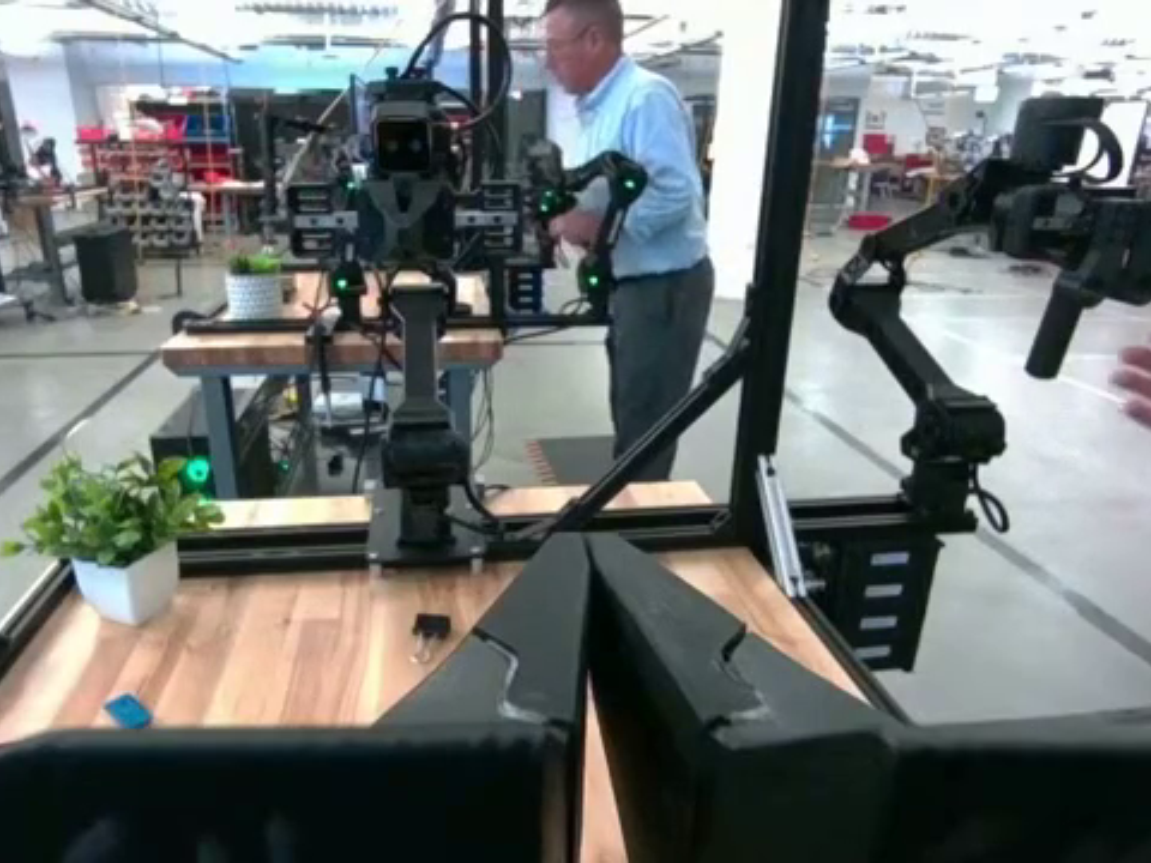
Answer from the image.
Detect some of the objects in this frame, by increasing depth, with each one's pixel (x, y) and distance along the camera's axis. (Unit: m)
green potted plant: [118, 526], 0.674 m
standing desk: [214, 360], 1.682 m
green potted plant: [252, 281], 1.864 m
standing desk: [41, 204], 4.661 m
red shelving unit: [200, 128], 4.758 m
standing desk: [233, 192], 4.788 m
red shelving unit: [159, 219], 4.918 m

